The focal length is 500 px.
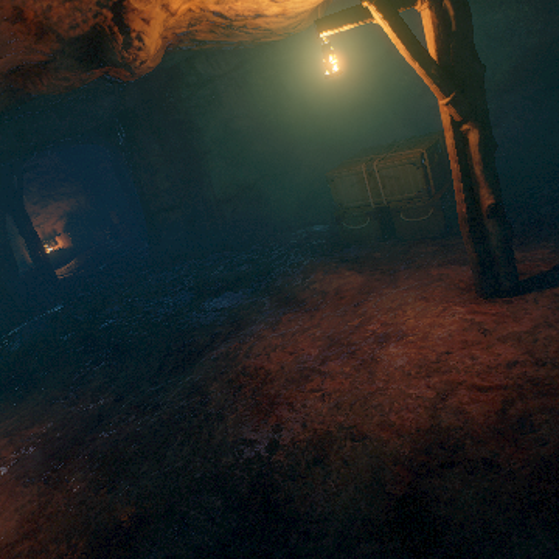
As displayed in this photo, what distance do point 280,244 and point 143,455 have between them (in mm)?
8130

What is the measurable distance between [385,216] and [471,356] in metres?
5.36

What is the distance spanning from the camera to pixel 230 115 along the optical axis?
14.1m

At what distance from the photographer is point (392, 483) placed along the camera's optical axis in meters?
4.78

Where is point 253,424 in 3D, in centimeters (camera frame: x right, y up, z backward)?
(-34, -176, -604)

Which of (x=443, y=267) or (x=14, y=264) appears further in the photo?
(x=14, y=264)

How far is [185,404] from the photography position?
6.71m

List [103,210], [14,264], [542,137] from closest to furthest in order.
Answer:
[542,137], [14,264], [103,210]

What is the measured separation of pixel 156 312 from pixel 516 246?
7.12 meters

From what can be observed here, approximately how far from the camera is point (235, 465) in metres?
5.45

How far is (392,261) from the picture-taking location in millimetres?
9748

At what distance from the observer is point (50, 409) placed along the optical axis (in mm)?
7942

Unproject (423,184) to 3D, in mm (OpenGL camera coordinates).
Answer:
(2670, 1823, -9861)

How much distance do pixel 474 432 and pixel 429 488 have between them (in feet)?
2.67

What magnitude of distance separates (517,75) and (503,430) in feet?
29.6

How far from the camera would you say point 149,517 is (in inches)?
199

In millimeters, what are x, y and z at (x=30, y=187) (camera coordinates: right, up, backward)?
(-11373, 4204, -21328)

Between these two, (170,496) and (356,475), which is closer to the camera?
(356,475)

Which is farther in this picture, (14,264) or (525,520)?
(14,264)

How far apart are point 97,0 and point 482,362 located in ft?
19.4

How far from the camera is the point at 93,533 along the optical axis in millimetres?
5050

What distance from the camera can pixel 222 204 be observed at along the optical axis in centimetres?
1446

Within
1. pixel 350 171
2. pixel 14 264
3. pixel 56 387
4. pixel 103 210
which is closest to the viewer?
pixel 56 387
